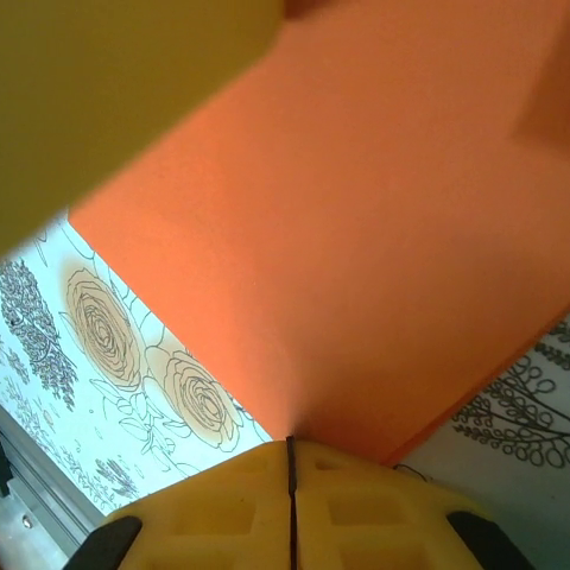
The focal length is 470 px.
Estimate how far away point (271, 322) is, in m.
0.083
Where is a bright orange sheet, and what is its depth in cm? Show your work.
Position in the image: (377, 216)
Edges: (287, 28), (548, 324)
Apparent span = √((548 − 287)² + (324 − 28)²) = 395 px
Actual span ≈ 4.9 cm
Distance from the camera = focal length × actual span / apparent span = 470 × 4.9 / 395 = 5.8 cm
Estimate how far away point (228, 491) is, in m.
0.070
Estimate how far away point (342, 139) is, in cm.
6.1
